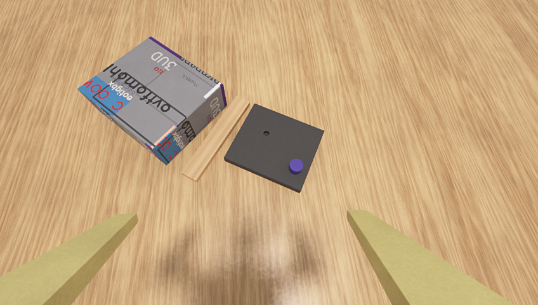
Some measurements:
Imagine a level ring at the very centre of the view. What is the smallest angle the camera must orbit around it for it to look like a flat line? 65°
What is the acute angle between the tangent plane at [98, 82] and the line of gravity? 90°
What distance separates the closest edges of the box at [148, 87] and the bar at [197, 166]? 0.5 centimetres
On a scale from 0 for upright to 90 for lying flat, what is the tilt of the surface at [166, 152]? 0°
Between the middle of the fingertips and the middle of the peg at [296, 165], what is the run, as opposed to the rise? 8.5 centimetres
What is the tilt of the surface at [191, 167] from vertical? 90°
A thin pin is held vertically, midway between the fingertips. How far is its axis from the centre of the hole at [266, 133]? 11.3 centimetres
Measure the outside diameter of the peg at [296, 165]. 1.4 centimetres
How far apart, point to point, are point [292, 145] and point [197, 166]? 10.0 centimetres
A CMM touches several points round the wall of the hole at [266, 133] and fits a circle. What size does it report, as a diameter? 0.6 centimetres
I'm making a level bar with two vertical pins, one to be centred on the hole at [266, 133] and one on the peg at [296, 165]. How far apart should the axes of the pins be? 4.9 centimetres
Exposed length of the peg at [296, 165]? 0.9 centimetres
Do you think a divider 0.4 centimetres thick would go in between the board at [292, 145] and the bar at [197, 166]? yep
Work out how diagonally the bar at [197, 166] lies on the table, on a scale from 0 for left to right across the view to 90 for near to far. 62°
